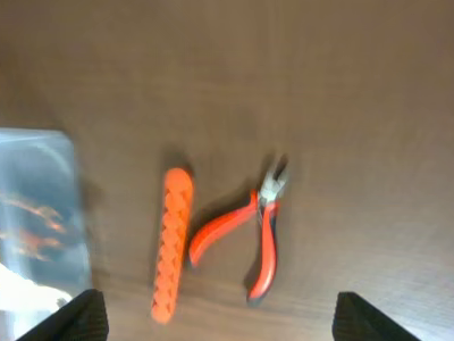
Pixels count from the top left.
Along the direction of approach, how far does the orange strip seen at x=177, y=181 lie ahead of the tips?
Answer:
About 6.9 in, forward only.
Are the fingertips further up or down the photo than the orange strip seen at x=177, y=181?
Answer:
The fingertips are further down in the photo.
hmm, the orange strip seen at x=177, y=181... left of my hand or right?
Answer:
The orange strip seen at x=177, y=181? left.
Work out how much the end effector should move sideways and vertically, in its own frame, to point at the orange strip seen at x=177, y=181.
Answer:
The gripper should go 1.2 in to the left and 1.9 in down.
